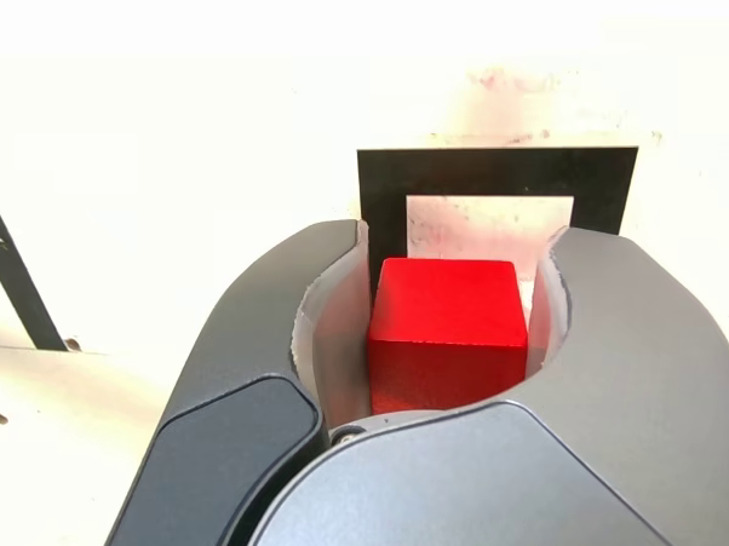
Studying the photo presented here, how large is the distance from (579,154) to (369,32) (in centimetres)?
8.3

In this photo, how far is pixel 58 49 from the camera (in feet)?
0.57

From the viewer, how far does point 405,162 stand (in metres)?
0.17

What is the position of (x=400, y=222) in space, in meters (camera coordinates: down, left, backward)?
(-0.020, -0.014, -0.188)

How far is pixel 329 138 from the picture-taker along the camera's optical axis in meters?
0.17

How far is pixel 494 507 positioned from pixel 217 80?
16.8 cm

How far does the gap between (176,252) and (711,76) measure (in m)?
0.21

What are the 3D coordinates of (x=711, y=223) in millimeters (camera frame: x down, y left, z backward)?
(-18, -125, -169)

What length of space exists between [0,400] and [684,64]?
0.39 meters

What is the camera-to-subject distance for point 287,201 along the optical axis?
0.19 meters

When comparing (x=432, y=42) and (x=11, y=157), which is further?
(x=11, y=157)

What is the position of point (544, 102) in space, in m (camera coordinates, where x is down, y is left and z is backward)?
(-0.057, -0.060, -0.157)

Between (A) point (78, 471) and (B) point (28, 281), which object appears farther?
(A) point (78, 471)

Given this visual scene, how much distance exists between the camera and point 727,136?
0.504ft

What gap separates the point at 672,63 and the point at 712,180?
1.74 inches

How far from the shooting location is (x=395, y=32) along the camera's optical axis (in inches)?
6.05

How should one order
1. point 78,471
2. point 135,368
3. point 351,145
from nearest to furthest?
1. point 351,145
2. point 135,368
3. point 78,471

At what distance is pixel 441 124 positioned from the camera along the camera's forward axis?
0.17 meters

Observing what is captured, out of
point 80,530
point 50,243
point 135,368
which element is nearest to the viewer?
point 50,243

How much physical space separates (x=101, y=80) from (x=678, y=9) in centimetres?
19.8

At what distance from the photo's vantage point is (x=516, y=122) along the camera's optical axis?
162mm

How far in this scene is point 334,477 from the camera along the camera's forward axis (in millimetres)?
56

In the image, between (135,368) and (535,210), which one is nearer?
(535,210)
